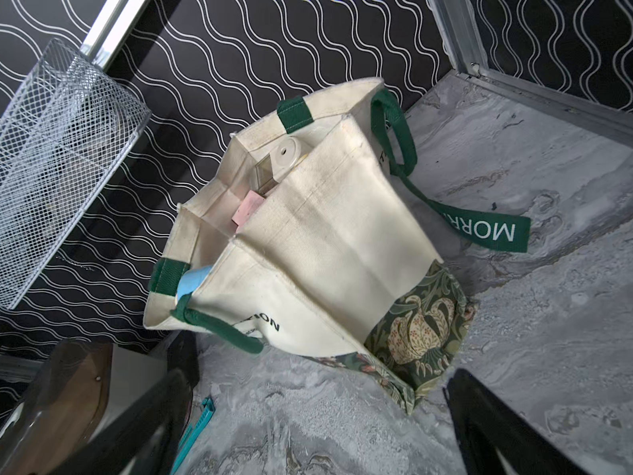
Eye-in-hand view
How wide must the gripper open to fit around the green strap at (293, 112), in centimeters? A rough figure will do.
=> roughly 4 centimeters
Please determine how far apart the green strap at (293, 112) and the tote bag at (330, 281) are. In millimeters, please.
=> My estimate is 218 millimeters.
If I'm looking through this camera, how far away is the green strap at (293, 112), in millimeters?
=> The camera is 335 millimeters from the green strap at (293, 112).
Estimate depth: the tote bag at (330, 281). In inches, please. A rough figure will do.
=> Looks like 9 inches.
